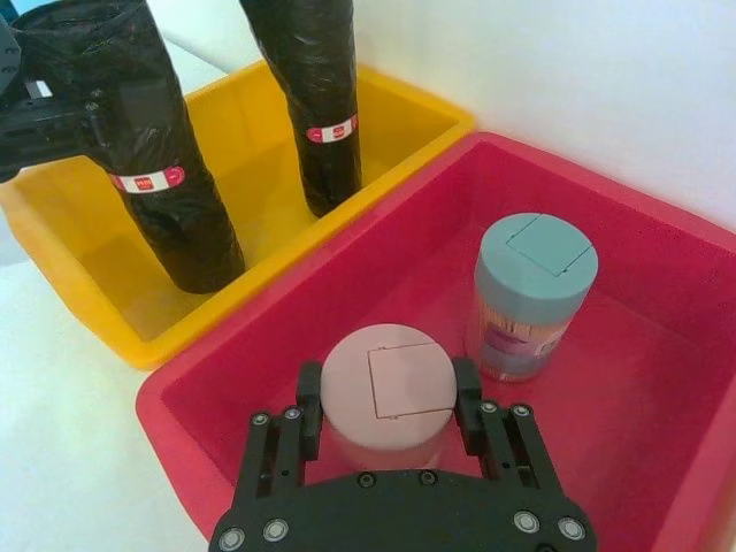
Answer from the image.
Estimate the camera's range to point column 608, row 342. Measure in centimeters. Roughly 25.1 cm.
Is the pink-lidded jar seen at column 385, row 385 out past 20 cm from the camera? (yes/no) No.
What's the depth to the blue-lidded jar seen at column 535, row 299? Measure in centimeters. Roughly 18.1 cm.
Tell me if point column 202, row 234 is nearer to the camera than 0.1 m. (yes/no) No.
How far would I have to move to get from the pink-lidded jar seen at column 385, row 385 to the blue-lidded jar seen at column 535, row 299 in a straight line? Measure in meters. Roughly 0.071 m.
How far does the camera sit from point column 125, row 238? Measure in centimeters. Roughly 32.1 cm.
